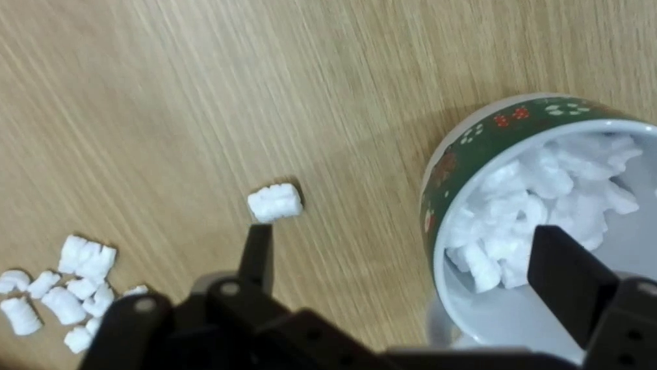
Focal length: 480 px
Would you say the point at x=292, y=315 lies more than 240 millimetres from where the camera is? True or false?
false
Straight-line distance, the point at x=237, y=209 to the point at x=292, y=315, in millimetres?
209 millimetres
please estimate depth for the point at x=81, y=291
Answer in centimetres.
31.6 centimetres
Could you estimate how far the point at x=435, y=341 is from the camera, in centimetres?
33.4 centimetres
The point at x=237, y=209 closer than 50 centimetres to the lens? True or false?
true
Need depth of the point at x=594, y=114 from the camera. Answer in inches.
7.7 inches
